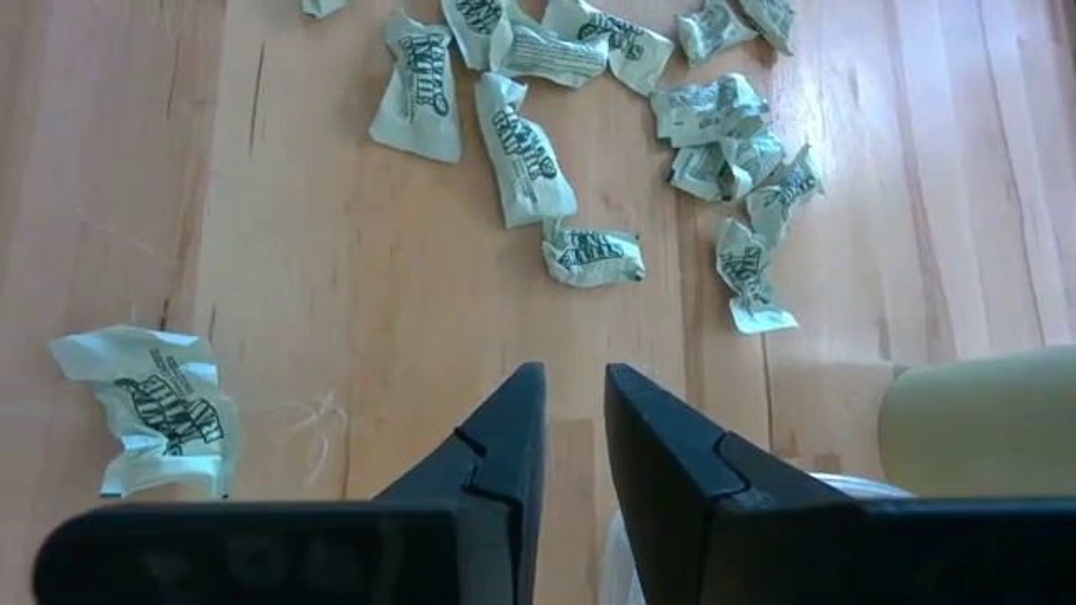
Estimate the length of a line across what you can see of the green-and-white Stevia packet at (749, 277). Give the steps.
Actual span ≈ 5.0 cm
Edges: (728, 219), (768, 330)
Span in the image = √((768 − 728)² + (330 − 219)²) = 118 px
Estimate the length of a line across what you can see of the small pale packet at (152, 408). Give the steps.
Actual span ≈ 4.5 cm
Edges: (124, 326), (179, 483)
Span in the image = √((179 − 124)² + (483 − 326)²) = 166 px
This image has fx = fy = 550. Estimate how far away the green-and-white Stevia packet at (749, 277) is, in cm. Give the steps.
Distance = focal length × actual span ÷ span in the image = 550 × 5.0 ÷ 118 = 23.3 cm
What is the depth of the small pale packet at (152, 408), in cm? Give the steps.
Distance = focal length × actual span ÷ span in the image = 550 × 4.5 ÷ 166 = 14.9 cm
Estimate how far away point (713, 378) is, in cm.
23.1
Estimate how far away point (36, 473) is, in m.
0.141
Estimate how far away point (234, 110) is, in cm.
17.4
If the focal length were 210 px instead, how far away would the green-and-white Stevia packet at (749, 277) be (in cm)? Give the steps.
Distance = focal length × actual span ÷ span in the image = 210 × 5.0 ÷ 118 = 8.9 cm
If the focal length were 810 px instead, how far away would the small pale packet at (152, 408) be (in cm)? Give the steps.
Distance = focal length × actual span ÷ span in the image = 810 × 4.5 ÷ 166 = 22.0 cm
